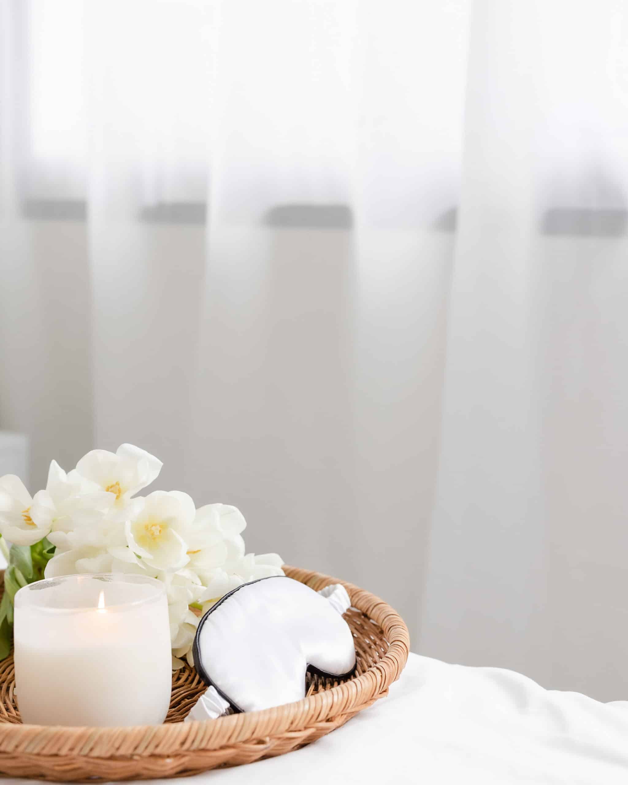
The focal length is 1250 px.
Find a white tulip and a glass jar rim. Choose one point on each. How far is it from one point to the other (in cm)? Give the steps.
White tulip: at (120, 471), depth ≈ 87.0 cm
Glass jar rim: at (81, 577), depth ≈ 79.6 cm
Difference in the image plane ≈ 6.4 cm
Depth difference = 87.0 - 79.6 = 7.4 cm
Distance = sqrt(difference in the image plane^2 + depth difference^2) = sqrt(6.4^2 + 7.4^2) = 9.8 cm
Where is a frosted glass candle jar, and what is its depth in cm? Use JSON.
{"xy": [92, 652], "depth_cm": 74.3}
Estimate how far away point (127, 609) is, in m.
0.754
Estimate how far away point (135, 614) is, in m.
0.755
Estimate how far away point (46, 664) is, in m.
0.742
